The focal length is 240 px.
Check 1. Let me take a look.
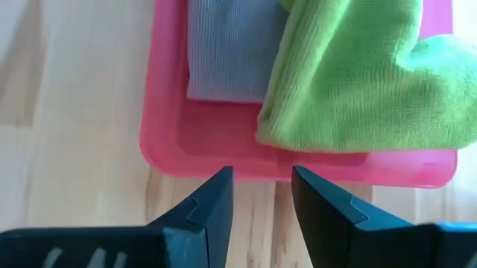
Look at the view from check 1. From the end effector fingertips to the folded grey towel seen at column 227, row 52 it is 112 mm.
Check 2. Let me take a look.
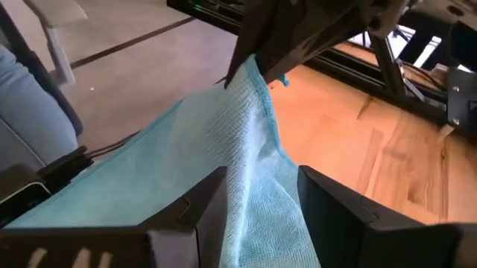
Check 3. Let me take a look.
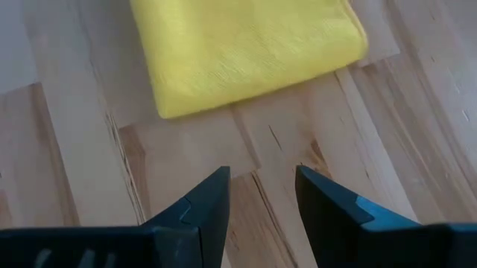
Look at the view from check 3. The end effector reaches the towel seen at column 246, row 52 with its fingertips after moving 8 mm to the left, 51 mm up and 73 mm forward.
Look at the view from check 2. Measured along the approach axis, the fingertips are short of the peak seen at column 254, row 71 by 49 mm.
